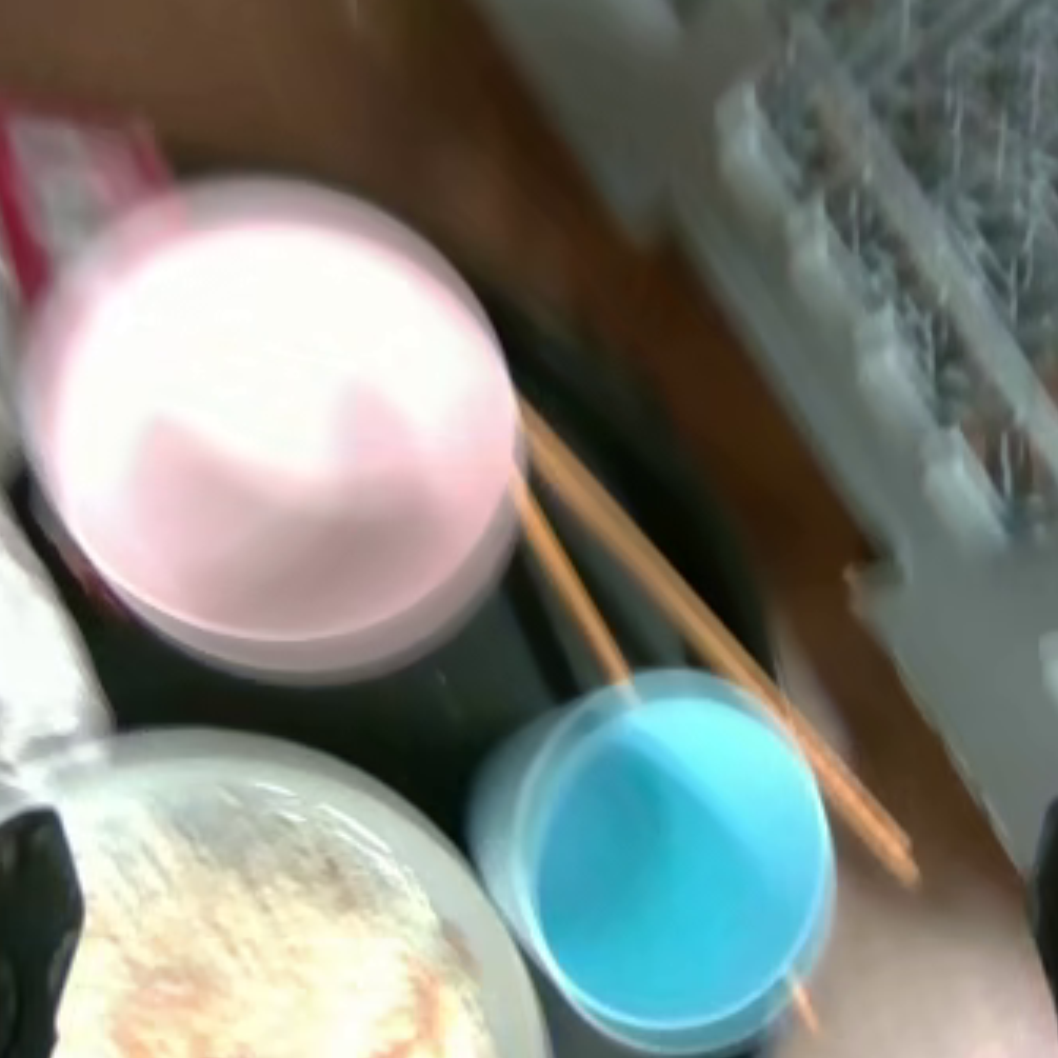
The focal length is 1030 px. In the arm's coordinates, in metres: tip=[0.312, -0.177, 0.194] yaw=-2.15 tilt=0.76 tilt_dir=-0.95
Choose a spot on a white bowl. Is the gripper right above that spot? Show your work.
White bowl: at (273, 418)
Where the gripper would land: (314, 783)
Gap right in the image ≈ -0.019 m
Gap up in the image ≈ 0.104 m
Image right, in the arm's axes = (cos(yaw), sin(yaw)) = (cos(-2.15), sin(-2.15)) = (-0.547, -0.837)
Image up, in the arm's axes = (-sin(yaw), cos(yaw)) = (0.837, -0.547)
Move = gap right × image right + gap up × image up = -0.019 × (-0.547, -0.837) + 0.104 × (0.837, -0.547) = (0.097, -0.041) m
Goal = tip + move = (0.312, -0.177) + (0.097, -0.041) = (0.409, -0.218) m
Length of the move = √(0.097² + (-0.041)²) = 0.105 m
Lined up (within 0.02 m)? 0.105 ≥ 0.02, so no
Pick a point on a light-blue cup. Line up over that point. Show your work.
Light-blue cup: at (652, 857)
Where the gripper would land: (314, 783)
Gap right in the image ≈ 0.083 m
Gap up in the image ≈ -0.017 m
Image right, in the arm's axes = (cos(yaw), sin(yaw)) = (cos(-2.15), sin(-2.15)) = (-0.547, -0.837)
Image up, in the arm's axes = (-sin(yaw), cos(yaw)) = (0.837, -0.547)
Move = gap right × image right + gap up × image up = 0.083 × (-0.547, -0.837) + (-0.017) × (0.837, -0.547) = (-0.060, -0.060) m
Goal = tip + move = (0.312, -0.177) + (-0.060, -0.060) = (0.252, -0.237) m
Length of the move = √((-0.060)² + (-0.060)²) = 0.085 m
Lined up to begin with (within 0.02 m)? 0.085 ≥ 0.02, so no
